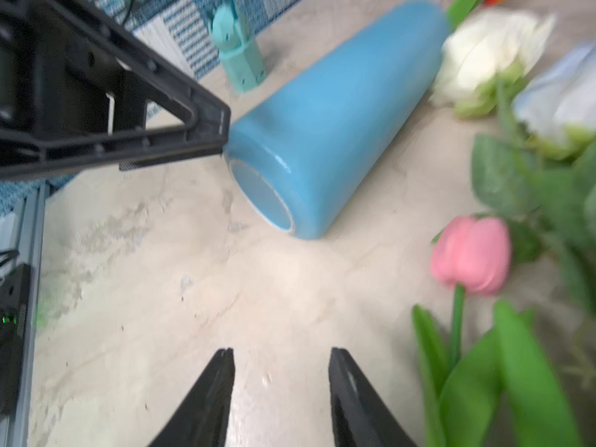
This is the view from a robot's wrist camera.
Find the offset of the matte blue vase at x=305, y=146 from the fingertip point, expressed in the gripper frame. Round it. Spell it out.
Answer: right: one centimetre, then up: six centimetres, then forward: ten centimetres
